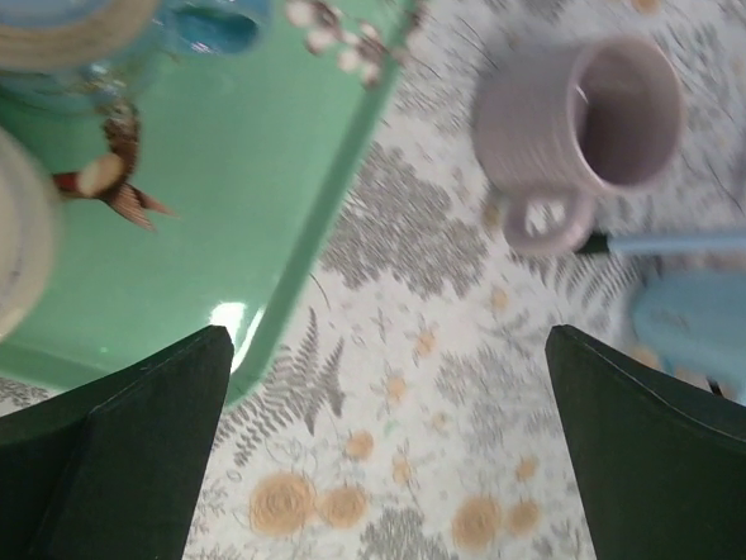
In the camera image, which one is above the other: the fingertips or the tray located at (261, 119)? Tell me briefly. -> In the camera image, the tray located at (261, 119) is above the fingertips.
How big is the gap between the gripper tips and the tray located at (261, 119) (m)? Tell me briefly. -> About 0.19 meters from the tray located at (261, 119).
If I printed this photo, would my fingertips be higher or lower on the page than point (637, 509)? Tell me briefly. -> The fingertips are higher in the photo.
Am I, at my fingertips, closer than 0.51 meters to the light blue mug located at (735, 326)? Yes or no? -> yes
